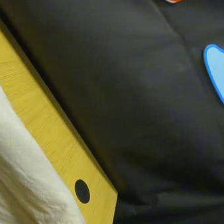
Input: Find the depth of the spot at pixel (118,44). Give it in mm.
Output: 387
Input: From the camera's point of view, is the spot at pixel (56,144) or the spot at pixel (75,223) farther away?
Output: spot at pixel (56,144)
Input: Which sits in front relative to the camera, the spot at pixel (195,9) or the spot at pixel (221,118)?
Output: spot at pixel (195,9)
Input: What's the range from the camera to the table @ (26,87) (mm)?
Output: 395
Input: camera to the spot at pixel (86,202) distance pls
Give it in mm.
Output: 399
Input: In three-dimensional space, how far apart are the table @ (26,87) and the spot at pixel (221,118) (mm)?
Output: 430
